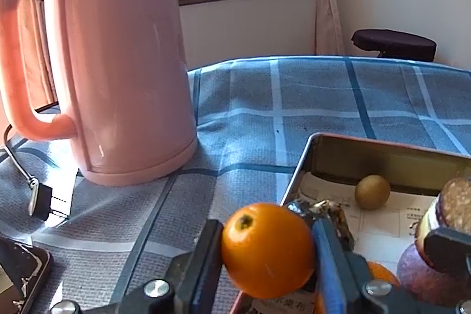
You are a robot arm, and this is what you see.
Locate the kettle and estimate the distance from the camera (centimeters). 111,52, 23 centimeters
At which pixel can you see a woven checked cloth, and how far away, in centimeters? 381,99, 38 centimeters
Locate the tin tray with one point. 386,156
